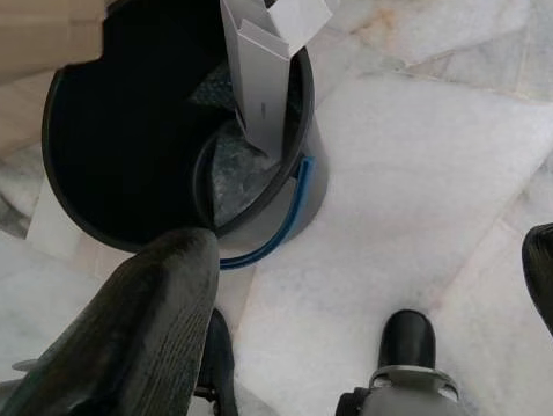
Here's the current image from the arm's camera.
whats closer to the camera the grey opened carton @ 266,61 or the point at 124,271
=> The point at 124,271
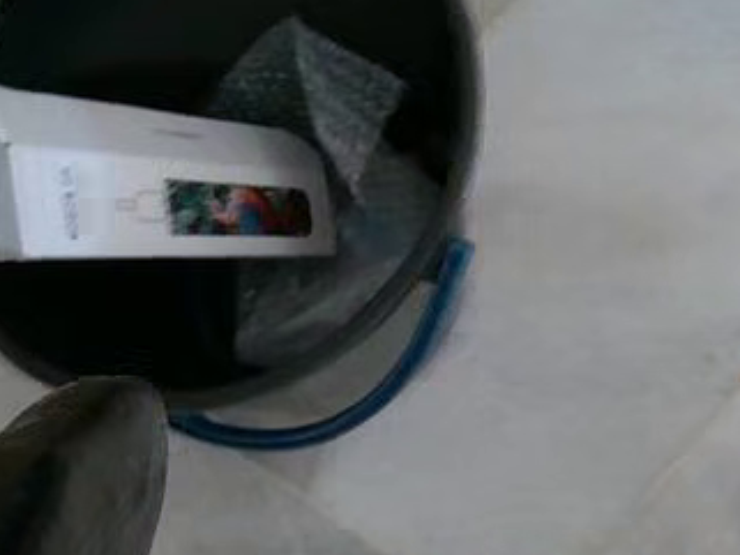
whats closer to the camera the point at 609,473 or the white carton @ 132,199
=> The white carton @ 132,199
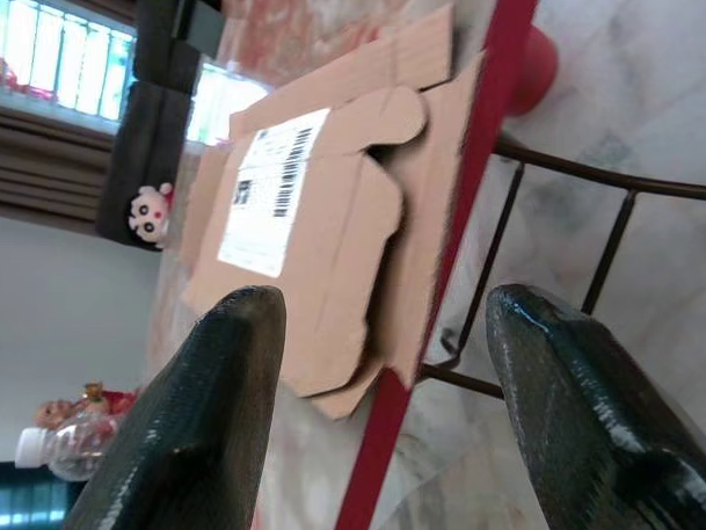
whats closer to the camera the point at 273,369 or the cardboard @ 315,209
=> The point at 273,369
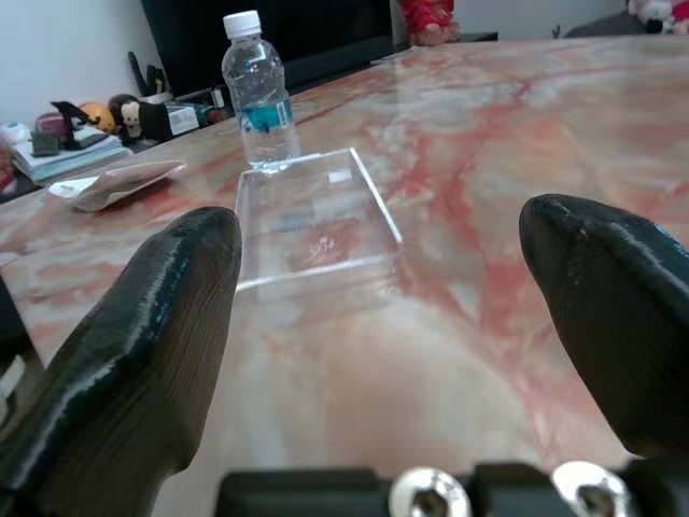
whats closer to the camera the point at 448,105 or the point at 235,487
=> The point at 235,487
